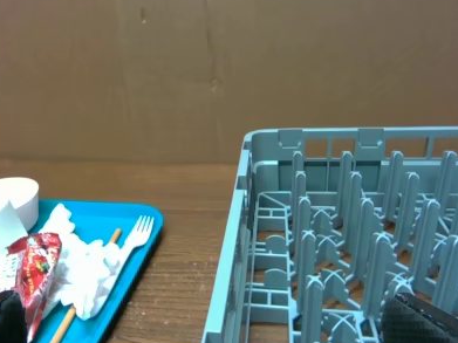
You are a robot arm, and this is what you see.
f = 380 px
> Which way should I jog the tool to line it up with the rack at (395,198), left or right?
Confirmed: right.
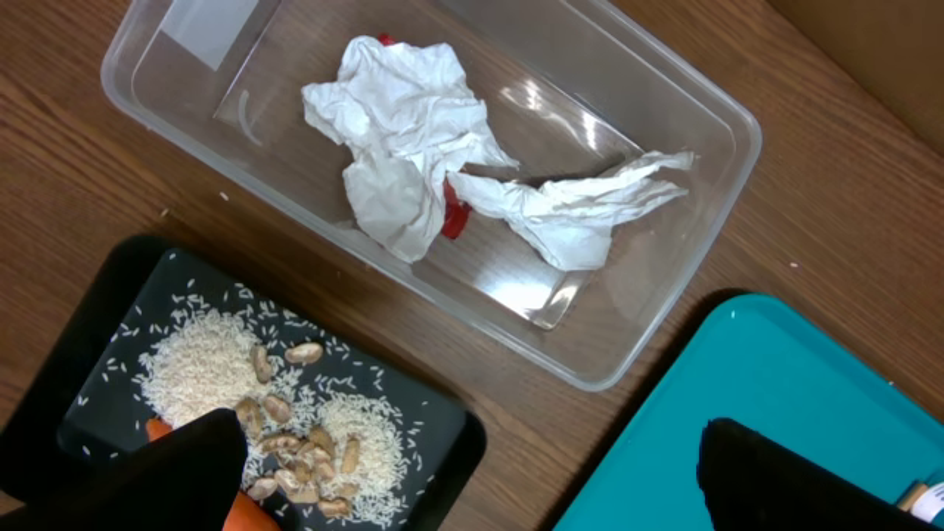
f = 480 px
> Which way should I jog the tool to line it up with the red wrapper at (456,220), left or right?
Confirmed: left.
